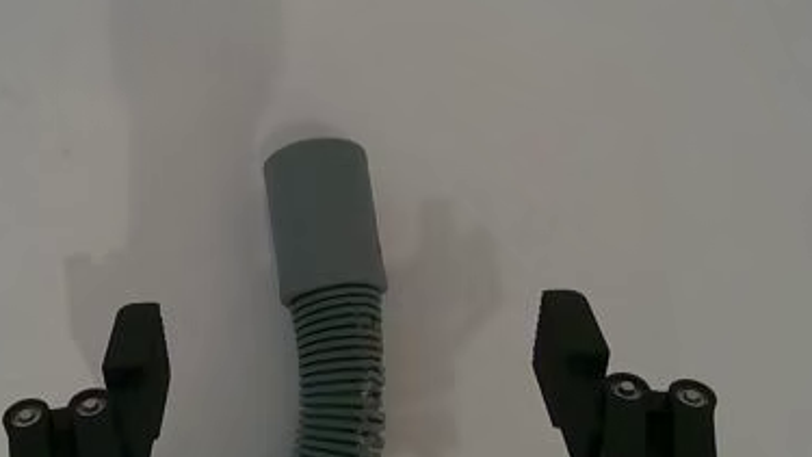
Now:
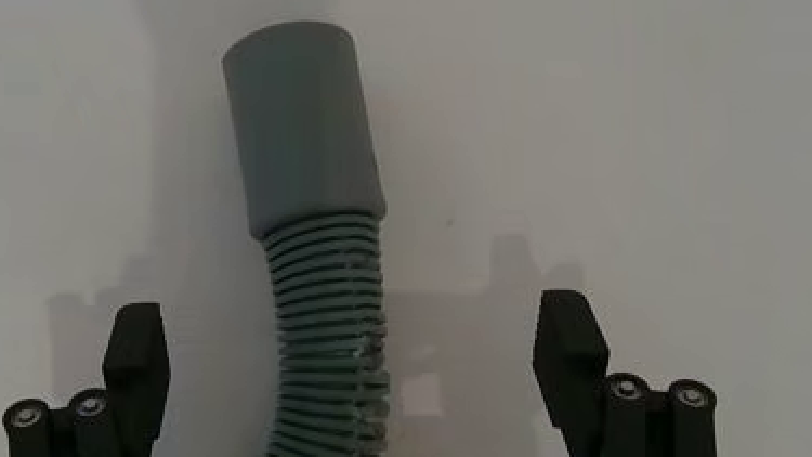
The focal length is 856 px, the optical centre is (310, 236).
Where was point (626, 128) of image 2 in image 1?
[574, 236]
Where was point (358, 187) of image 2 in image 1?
[367, 266]
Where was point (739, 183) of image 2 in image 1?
[660, 283]
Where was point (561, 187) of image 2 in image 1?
[523, 279]
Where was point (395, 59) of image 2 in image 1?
[396, 172]
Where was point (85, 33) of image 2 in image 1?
[154, 137]
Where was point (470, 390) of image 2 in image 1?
[447, 437]
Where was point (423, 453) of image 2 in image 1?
out of view
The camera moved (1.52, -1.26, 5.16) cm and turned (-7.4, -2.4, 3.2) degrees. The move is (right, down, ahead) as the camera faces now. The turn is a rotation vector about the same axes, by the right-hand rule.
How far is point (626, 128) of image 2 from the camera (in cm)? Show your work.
Same point in image 1: (574, 236)
Lens distortion: small
Corrected for the turn = (574, 236) rotated by (7.4, 2.4, -3.2) degrees = (613, 108)
Shift in y = 108 − 128 = -20 px
Pixels from centre = 108 − 236 = -128 px
Depth = (focal length × move down − pixels from centre × move ahead) ÷ shift = (856 × (-1.26) − (-128) × 5.16) ÷ (-20) = (-1078.56 − (-660.48)) ÷ (-20) = -418.08 ÷ (-20) = 20.9 cm
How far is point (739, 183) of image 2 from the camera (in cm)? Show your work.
Same point in image 1: (660, 283)
Lens distortion: small
Corrected for the turn = (660, 283) rotated by (7.4, 2.4, -3.2) degrees = (703, 151)
Shift in x = 703 − 739 = -36 px
Pixels from centre = 703 − 310 = 393 px
Depth = (focal length × move right − pixels from centre × move ahead) ÷ shift = (856 × 1.52 − 393 × 5.16) ÷ (-36) = (1301.12 − 2027.88) ÷ (-36) = -726.76 ÷ (-36) = 20.2 cm
